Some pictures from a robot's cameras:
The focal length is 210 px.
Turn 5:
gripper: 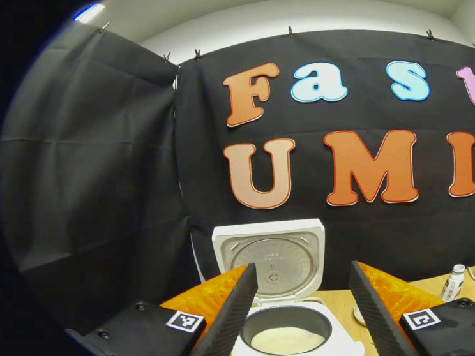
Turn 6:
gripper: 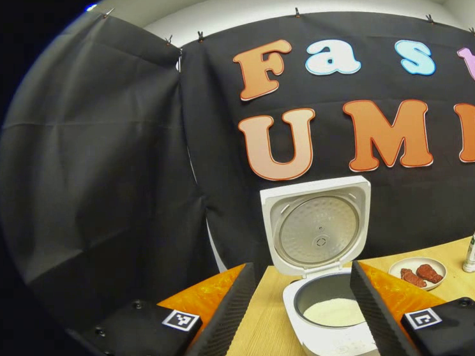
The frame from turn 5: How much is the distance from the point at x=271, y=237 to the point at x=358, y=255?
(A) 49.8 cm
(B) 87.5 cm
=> A
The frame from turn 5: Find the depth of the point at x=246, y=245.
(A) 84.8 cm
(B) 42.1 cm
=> B
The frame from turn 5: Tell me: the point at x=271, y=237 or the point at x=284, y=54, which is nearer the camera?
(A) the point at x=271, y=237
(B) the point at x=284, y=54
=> A
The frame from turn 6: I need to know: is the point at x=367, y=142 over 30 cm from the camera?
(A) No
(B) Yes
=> B
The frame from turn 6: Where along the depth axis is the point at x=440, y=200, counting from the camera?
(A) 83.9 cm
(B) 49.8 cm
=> B
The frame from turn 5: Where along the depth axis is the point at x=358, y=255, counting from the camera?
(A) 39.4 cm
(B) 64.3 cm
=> B
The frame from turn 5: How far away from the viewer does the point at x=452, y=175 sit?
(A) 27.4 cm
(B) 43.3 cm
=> B
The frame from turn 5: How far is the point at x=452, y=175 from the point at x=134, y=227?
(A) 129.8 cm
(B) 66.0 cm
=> A
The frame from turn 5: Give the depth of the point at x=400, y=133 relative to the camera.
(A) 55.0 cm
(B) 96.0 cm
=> A
